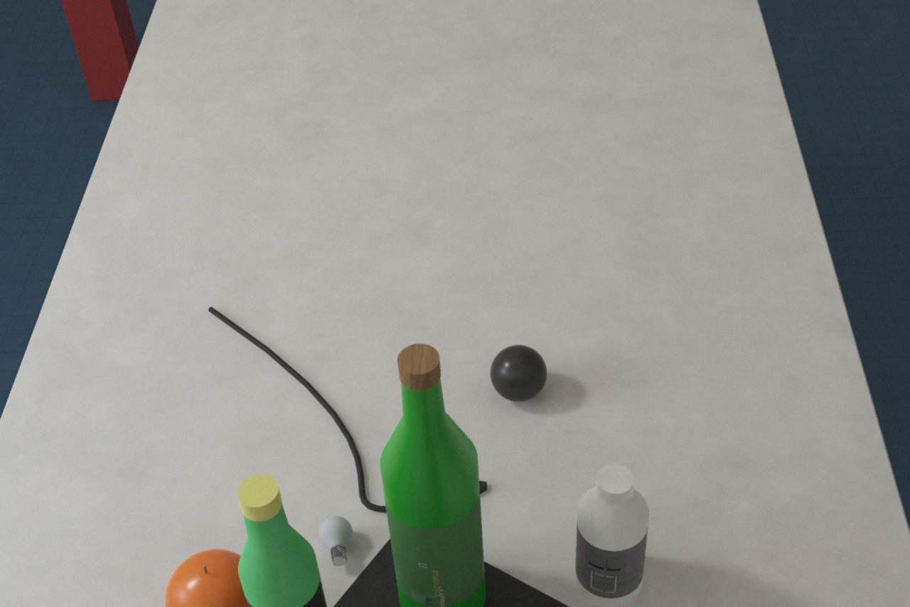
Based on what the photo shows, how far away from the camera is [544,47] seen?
1703mm

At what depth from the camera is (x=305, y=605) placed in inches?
37.69

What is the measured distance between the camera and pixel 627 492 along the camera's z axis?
988mm

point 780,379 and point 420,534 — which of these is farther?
point 780,379

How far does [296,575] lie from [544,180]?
0.700 meters

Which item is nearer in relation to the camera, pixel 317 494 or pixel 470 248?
pixel 317 494

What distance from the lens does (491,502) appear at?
1.159 metres

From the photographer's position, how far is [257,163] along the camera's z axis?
1.550 meters

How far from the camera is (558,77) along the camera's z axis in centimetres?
165.2

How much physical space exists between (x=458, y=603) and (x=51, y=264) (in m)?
1.748

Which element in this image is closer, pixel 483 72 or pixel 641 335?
pixel 641 335

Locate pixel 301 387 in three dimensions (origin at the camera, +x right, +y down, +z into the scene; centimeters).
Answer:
(-15.8, 8.6, 127.6)

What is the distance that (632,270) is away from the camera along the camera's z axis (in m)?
1.376

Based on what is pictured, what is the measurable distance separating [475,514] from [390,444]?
0.095m

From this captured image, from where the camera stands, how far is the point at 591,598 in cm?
107.2

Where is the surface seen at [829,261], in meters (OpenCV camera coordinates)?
(0.412, -0.047, 1.371)

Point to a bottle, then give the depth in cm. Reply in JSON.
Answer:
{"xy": [275, 551], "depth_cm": 92.0}
